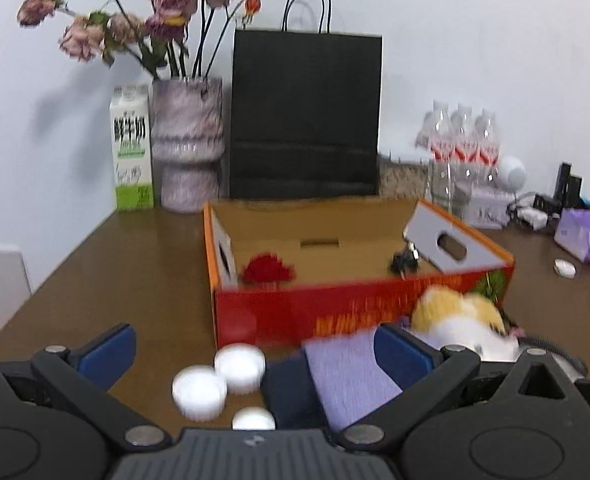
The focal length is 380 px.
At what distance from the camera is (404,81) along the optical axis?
2.262 ft

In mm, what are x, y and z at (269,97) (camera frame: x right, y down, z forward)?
(-39, -237, 590)

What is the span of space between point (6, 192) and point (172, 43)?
1.932 ft

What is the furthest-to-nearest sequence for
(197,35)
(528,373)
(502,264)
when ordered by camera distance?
(197,35) → (502,264) → (528,373)

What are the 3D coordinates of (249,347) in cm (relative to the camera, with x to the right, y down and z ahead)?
(-4.0, 9.6, 32.4)

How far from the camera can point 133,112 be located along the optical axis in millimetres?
591

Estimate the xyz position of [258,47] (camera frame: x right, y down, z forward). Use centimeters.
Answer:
(-5.4, -31.8, 55.9)

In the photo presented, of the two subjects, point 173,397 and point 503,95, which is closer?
point 173,397

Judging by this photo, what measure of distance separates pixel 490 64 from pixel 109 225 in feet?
2.743

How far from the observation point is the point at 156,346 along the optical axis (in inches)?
12.74

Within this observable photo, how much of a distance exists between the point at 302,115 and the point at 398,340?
1.778 feet

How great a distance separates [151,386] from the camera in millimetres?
276

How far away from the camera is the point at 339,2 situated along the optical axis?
61.9cm

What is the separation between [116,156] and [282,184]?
0.306m

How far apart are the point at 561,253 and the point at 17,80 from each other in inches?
46.95

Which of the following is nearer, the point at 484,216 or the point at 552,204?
the point at 484,216

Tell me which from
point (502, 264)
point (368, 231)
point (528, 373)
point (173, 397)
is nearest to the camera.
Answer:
point (528, 373)

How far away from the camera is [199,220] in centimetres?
62.1

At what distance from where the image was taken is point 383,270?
490 millimetres

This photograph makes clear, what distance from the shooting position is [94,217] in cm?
76.1

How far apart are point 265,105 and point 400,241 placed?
0.312m

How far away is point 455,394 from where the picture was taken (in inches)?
3.10

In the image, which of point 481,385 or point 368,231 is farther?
point 368,231
